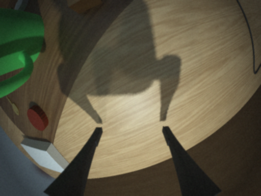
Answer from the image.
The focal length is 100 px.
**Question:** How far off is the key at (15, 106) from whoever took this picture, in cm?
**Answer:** 10.4 cm

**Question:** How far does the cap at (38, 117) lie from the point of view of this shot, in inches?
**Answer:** 3.9 in

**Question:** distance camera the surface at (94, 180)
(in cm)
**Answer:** 36.0 cm

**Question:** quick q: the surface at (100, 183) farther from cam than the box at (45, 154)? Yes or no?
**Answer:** yes

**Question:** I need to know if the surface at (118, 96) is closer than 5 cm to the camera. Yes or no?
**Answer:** no

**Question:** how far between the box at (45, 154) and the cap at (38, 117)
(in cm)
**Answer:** 8.6 cm

